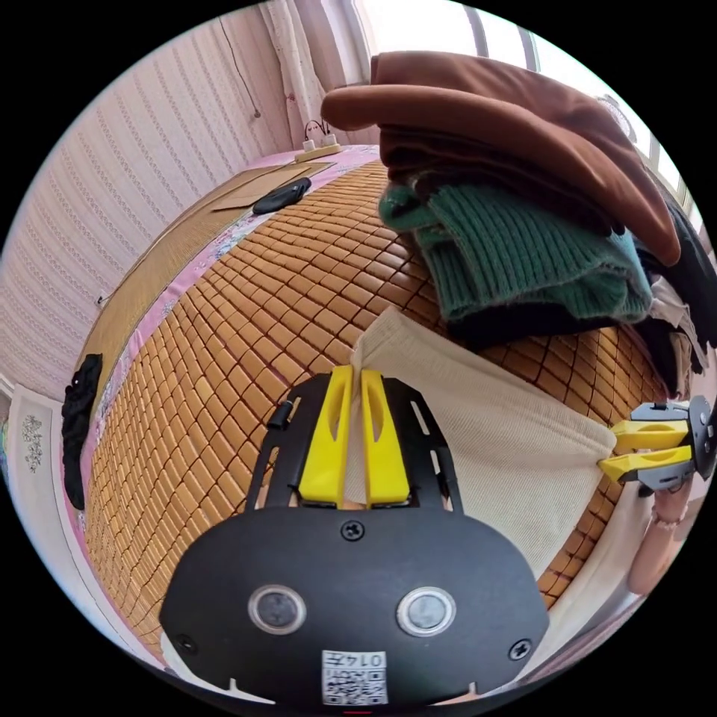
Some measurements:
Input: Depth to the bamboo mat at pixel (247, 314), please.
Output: 29.7 centimeters
